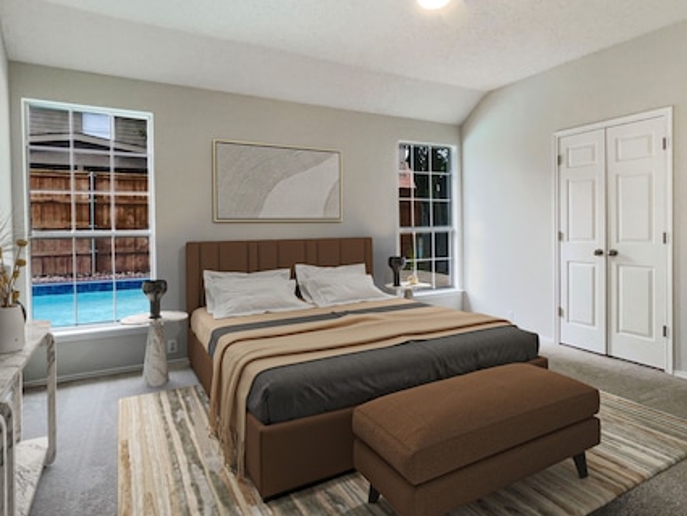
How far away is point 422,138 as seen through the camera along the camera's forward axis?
206 inches

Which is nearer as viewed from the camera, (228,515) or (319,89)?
(228,515)

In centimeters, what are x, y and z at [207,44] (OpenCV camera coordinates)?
(-118, -186, 354)

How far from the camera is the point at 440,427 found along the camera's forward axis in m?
1.73

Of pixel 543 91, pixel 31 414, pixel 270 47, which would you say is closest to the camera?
pixel 31 414

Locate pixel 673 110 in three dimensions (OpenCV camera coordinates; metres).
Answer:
(2.76, -1.24, 3.39)

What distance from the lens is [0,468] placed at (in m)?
1.39

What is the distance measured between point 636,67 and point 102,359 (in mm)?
5351

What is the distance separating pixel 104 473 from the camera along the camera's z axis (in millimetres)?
2306

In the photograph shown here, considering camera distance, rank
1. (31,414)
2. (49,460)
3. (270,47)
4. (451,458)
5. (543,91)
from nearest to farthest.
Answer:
(451,458)
(49,460)
(31,414)
(270,47)
(543,91)

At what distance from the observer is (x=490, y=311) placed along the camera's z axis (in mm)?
5244

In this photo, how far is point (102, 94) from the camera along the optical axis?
3636 mm

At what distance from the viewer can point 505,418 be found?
1.85m

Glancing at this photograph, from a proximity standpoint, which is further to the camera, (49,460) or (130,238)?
(130,238)

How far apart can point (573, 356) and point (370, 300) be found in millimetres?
2047

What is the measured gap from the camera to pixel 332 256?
458 cm

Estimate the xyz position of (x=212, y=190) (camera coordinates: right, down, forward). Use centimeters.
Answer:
(-128, -68, 409)

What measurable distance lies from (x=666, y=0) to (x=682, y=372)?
293cm

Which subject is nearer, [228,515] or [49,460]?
[228,515]

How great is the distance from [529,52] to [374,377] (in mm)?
3459

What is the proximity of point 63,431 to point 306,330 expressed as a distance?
165 cm

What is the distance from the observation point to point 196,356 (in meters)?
3.60

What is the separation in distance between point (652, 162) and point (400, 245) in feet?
8.80
